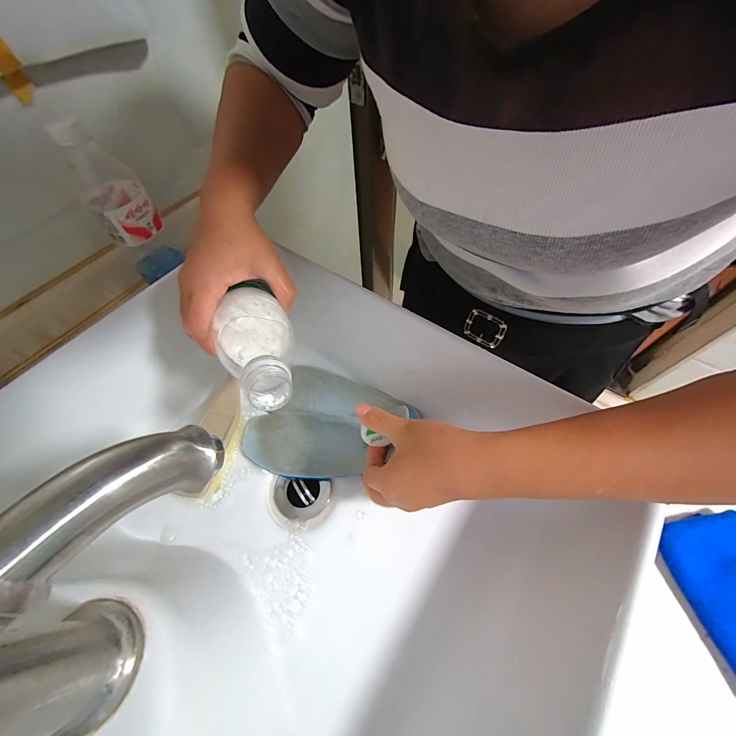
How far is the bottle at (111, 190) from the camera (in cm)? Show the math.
Opposite edges: (58, 121), (148, 241)
True span: about 18.2 cm
Span in pixels = sqrt((148 - 58)^2 + (241 - 121)^2) = 150 px
Focal length: about 310 px
Depth = focal length * true span / span in pixels = 310 * 18.2 / 150 = 37.6 cm
